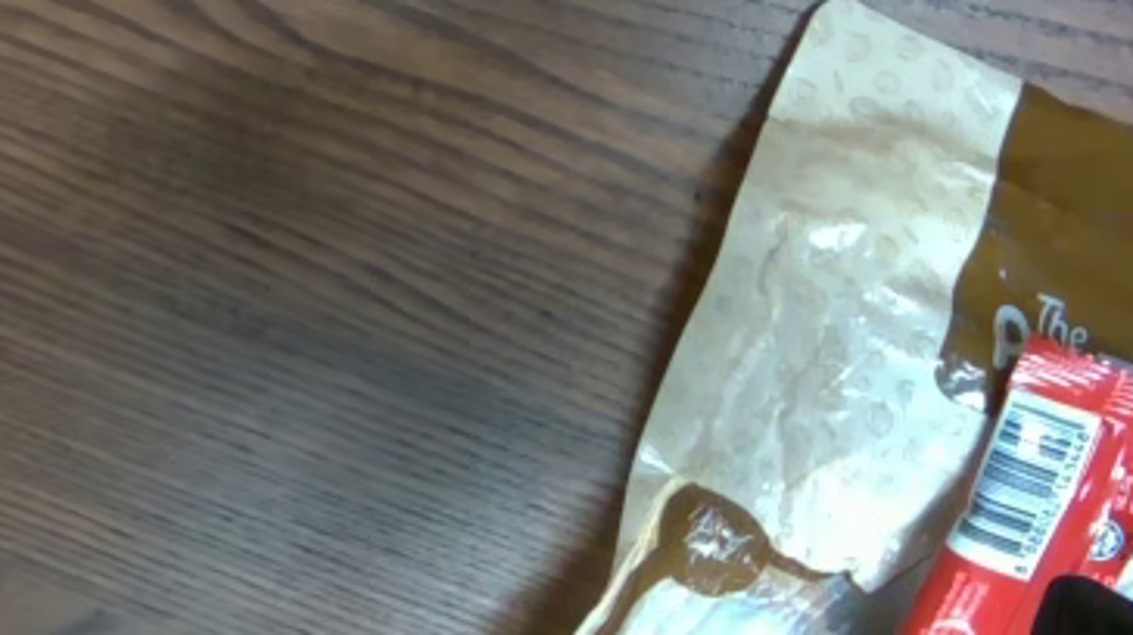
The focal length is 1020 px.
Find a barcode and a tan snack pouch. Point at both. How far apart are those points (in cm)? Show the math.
Barcode: pixel (1041, 446), depth: about 17.7 cm
Tan snack pouch: pixel (963, 216), depth: about 19.3 cm
Gap in the image plane: about 4.2 cm
Depth gap = 19.3 - 17.7 = 1.6 cm
Total distance = sqrt(gap in the image plane^2 + depth gap^2) = sqrt(4.2^2 + 1.6^2) = 4.5 cm
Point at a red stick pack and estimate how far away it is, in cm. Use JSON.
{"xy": [1103, 434], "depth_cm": 17.5}
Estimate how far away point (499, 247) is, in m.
0.215
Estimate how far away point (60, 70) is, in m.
0.213
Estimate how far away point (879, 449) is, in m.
0.190
